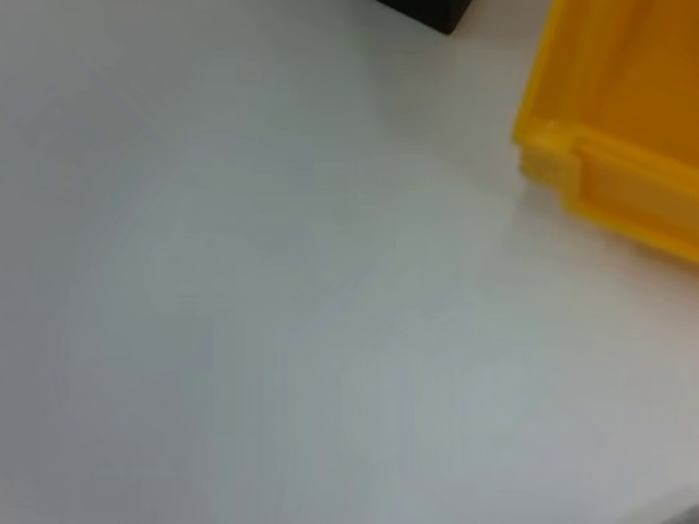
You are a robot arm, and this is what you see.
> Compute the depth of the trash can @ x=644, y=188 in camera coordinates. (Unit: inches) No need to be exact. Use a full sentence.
The camera sees the trash can @ x=644, y=188 at a depth of 9 inches.
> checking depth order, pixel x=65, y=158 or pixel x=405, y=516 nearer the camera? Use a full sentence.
Of pixel x=65, y=158 and pixel x=405, y=516, the one in front from the camera's view is pixel x=405, y=516.
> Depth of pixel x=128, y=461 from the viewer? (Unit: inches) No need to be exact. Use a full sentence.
Pixel x=128, y=461 appears at a camera distance of 11 inches.
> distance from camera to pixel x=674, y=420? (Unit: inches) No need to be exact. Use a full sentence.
Pixel x=674, y=420 has a depth from the camera of 10 inches.
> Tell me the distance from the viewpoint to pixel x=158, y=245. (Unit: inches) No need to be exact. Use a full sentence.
Seen from the camera, pixel x=158, y=245 lies at a depth of 11 inches.
